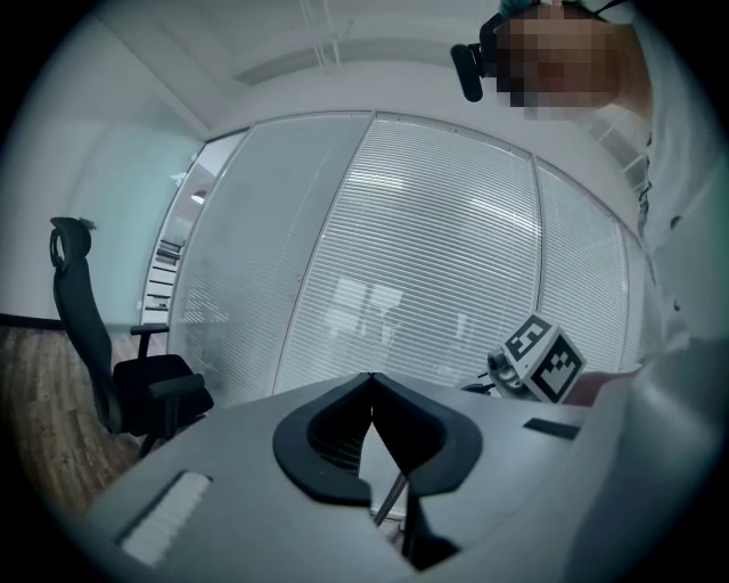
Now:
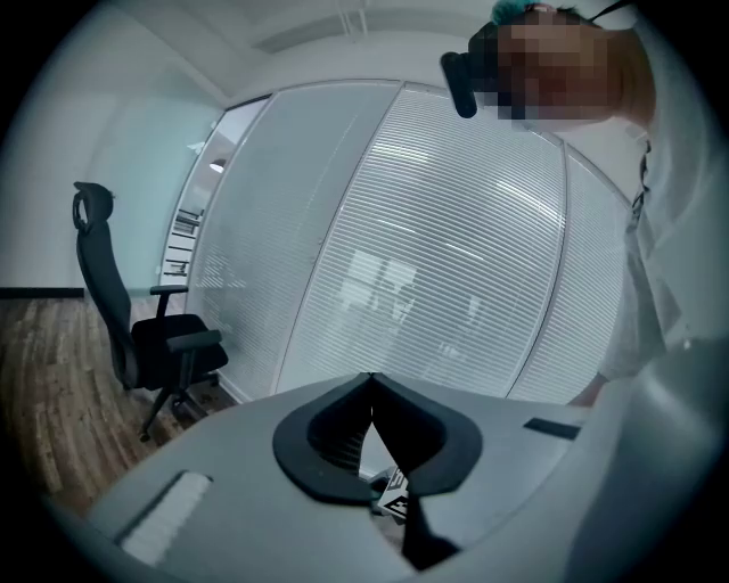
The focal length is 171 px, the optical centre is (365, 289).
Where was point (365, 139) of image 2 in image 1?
[341, 169]
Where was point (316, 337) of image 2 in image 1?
[304, 371]
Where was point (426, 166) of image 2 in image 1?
[402, 192]
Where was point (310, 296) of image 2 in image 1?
[295, 329]
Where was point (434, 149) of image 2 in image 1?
[408, 175]
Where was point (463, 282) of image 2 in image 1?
[447, 303]
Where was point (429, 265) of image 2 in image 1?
[415, 284]
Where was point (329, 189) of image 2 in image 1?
[308, 220]
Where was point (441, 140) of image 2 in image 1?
[414, 164]
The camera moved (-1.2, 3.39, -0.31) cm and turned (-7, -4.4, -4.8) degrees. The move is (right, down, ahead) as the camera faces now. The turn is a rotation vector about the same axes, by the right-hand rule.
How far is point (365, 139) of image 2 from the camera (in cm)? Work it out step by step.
In image 1: (341, 169)
Lens distortion: too large to triangulate
Depth by eye ~ 76.4 cm
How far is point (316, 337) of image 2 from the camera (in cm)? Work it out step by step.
In image 1: (304, 371)
Lens distortion: too large to triangulate
Depth by eye ~ 80.6 cm
